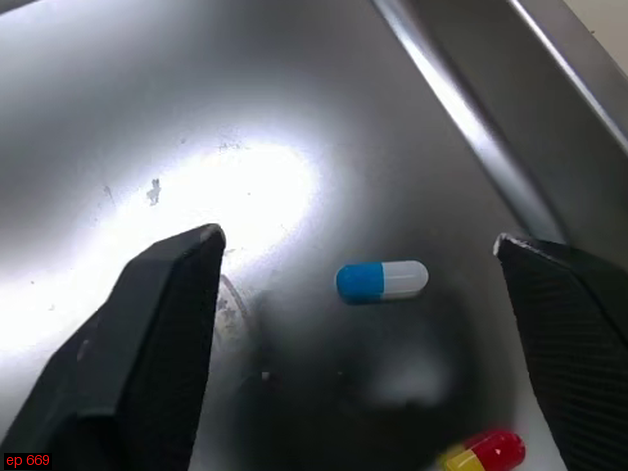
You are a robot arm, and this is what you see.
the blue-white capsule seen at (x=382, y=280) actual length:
23 millimetres
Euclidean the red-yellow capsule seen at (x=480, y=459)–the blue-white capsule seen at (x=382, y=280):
44 millimetres
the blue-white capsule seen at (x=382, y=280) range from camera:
122 millimetres
